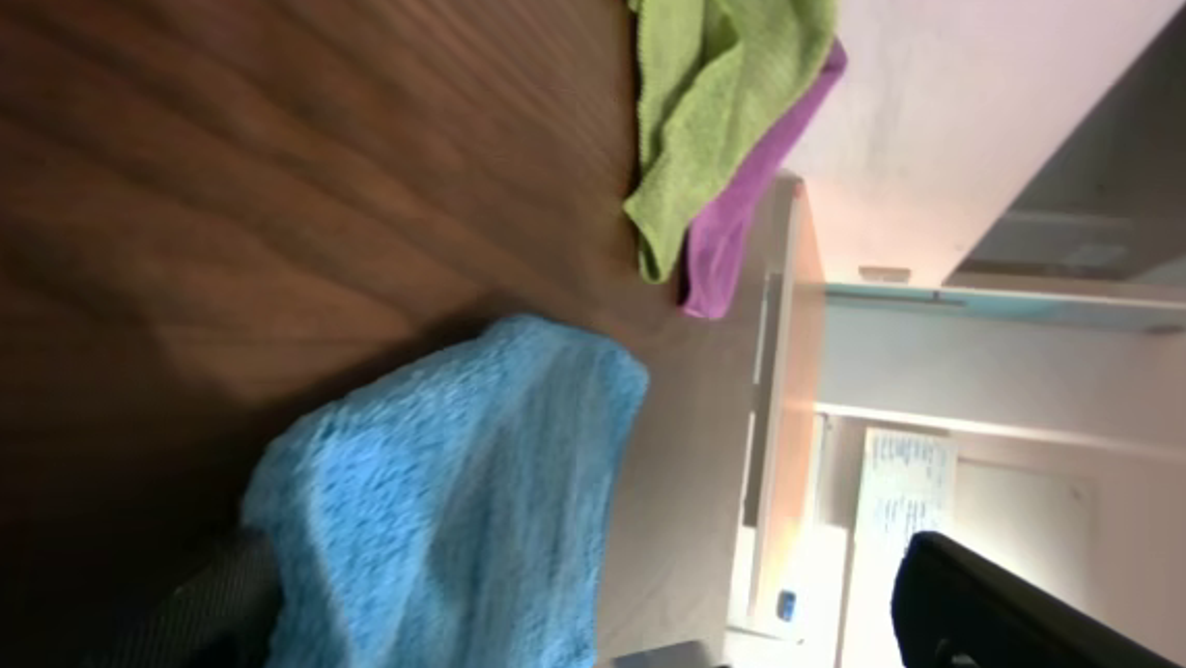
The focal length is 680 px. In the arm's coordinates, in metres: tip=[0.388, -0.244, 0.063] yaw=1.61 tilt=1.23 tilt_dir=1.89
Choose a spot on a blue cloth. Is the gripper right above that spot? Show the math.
Blue cloth: at (417, 453)
Spot straight below the gripper: (282, 503)
Gap right in the image ≈ 0.031 m
Gap up in the image ≈ -0.001 m
Image right, in the arm's axes = (cos(yaw), sin(yaw)) = (cos(1.61), sin(1.61)) = (-0.039, 0.999)
Image up, in the arm's axes = (-sin(yaw), cos(yaw)) = (-0.999, -0.039)
Move = gap right × image right + gap up × image up = 0.031 × (-0.039, 0.999) + (-0.001) × (-0.999, -0.039) = (0.000, 0.031) m
Goal = tip + move = (0.388, -0.244) + (0.000, 0.031) = (0.388, -0.213) m
Length of the move = √(0.000² + 0.031²) = 0.031 m
Lined up (within 0.02 m)? 0.031 ≥ 0.02, so no
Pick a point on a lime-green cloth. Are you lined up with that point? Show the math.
Lime-green cloth: at (735, 7)
Spot straight below the gripper: (282, 503)
Gap right in the image ≈ 0.371 m
Gap up in the image ≈ 0.169 m
Image right, in the arm's axes = (cos(yaw), sin(yaw)) = (cos(1.61), sin(1.61)) = (-0.039, 0.999)
Image up, in the arm's axes = (-sin(yaw), cos(yaw)) = (-0.999, -0.039)
Move = gap right × image right + gap up × image up = 0.371 × (-0.039, 0.999) + 0.169 × (-0.999, -0.039) = (-0.183, 0.364) m
Goal = tip + move = (0.388, -0.244) + (-0.183, 0.364) = (0.205, 0.120) m
Length of the move = √((-0.183)² + 0.364²) = 0.407 m
Lined up (within 0.02 m)? 0.407 ≥ 0.02, so no
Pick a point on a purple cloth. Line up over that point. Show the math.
Purple cloth: at (716, 233)
Spot straight below the gripper: (282, 503)
Gap right in the image ≈ 0.409 m
Gap up in the image ≈ 0.027 m
Image right, in the arm's axes = (cos(yaw), sin(yaw)) = (cos(1.61), sin(1.61)) = (-0.039, 0.999)
Image up, in the arm's axes = (-sin(yaw), cos(yaw)) = (-0.999, -0.039)
Move = gap right × image right + gap up × image up = 0.409 × (-0.039, 0.999) + 0.027 × (-0.999, -0.039) = (-0.043, 0.408) m
Goal = tip + move = (0.388, -0.244) + (-0.043, 0.408) = (0.345, 0.164) m
Length of the move = √((-0.043)² + 0.408²) = 0.410 m
Lined up already (within 0.02 m)? 0.410 ≥ 0.02, so no
